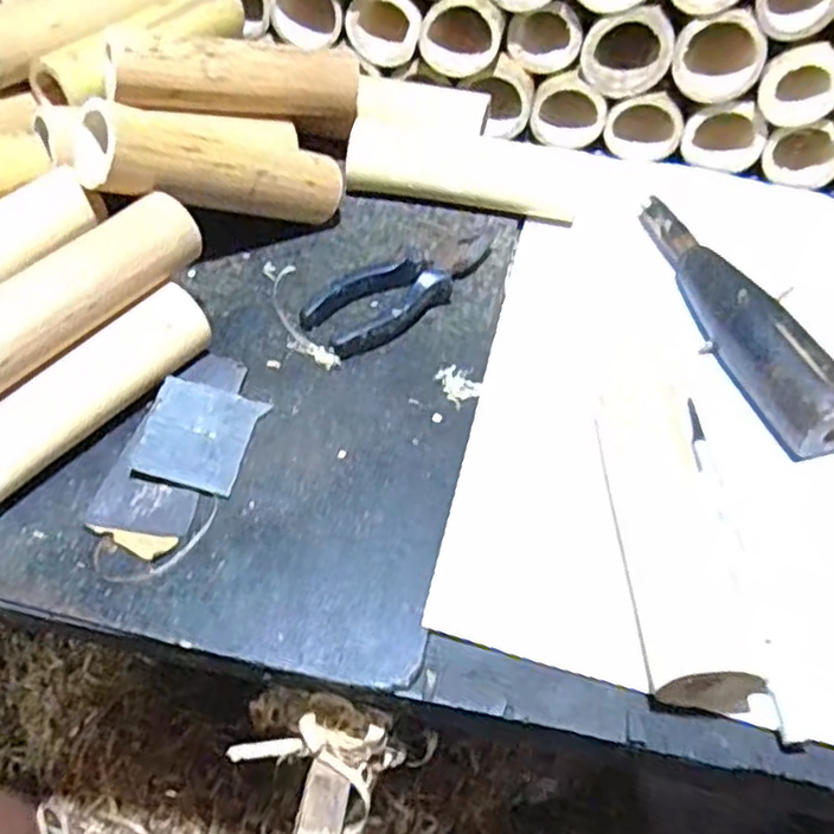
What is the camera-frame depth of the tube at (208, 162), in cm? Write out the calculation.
Opposite edges: (71, 142), (344, 186)
Real size across the view ≈ 18.6 cm
Size in the image = √((344 - 71)² + (186 - 142)²) = 277 px
Focal length ≈ 770 px
Distance from the camera = focal length × real size / size in the image = 770 × 18.6 / 277 = 51.7 cm
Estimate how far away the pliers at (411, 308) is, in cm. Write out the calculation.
Opposite edges: (303, 331), (493, 235)
Real size across the view ≈ 14.8 cm
Size in the image = √((493 - 303)² + (331 - 235)²) = 213 px
Distance from the camera = focal length × real size / size in the image = 770 × 14.8 / 213 = 53.5 cm
